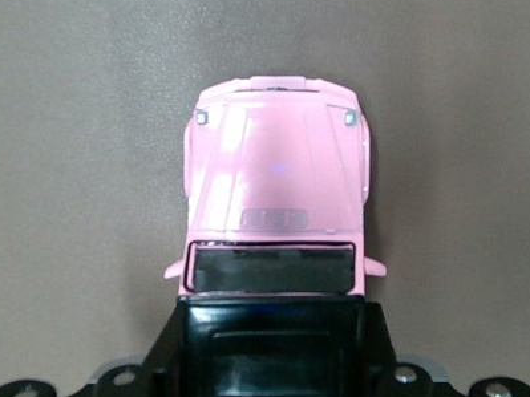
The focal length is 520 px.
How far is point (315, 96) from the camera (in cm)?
13.6
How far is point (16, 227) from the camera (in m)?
0.161
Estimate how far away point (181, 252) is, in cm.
16.2
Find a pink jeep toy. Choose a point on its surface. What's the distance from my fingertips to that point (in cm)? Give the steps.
Where the fingertips would meet: pixel (277, 329), depth: about 16.4 cm
Pink jeep toy: pixel (276, 145), depth: about 13.3 cm
Ahead = object depth - fingertip depth = 13.3 - 16.4 = -3.1 cm
Right of the fingertips: about 0.2 cm
Down from the fingertips: about -5.9 cm
Straight-line distance = sqrt(ahead^2 + right^2 + down^2) = sqrt((-3.1)^2 + 0.2^2 + (-5.9)^2) = 6.7 cm
